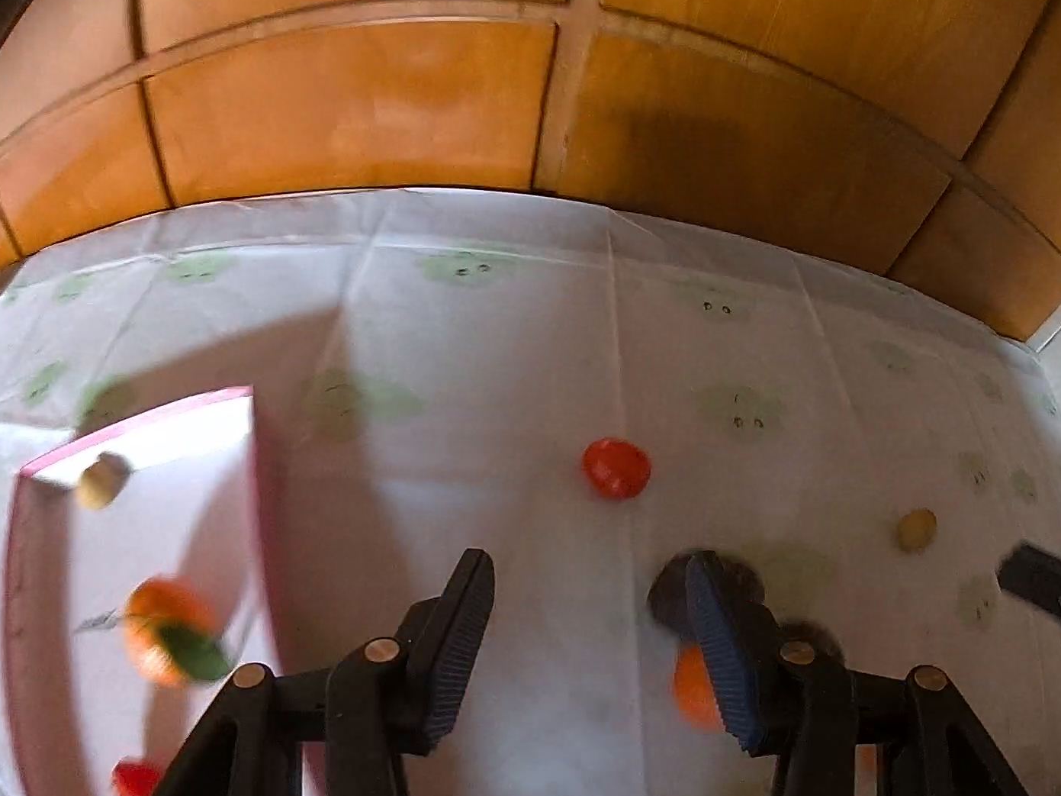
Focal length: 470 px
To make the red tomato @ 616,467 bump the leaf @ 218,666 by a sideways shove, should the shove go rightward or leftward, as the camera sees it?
Leftward.
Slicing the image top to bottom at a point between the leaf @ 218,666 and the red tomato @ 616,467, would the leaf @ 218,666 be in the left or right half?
Left.
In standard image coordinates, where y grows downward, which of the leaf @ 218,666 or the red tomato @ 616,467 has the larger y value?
The leaf.
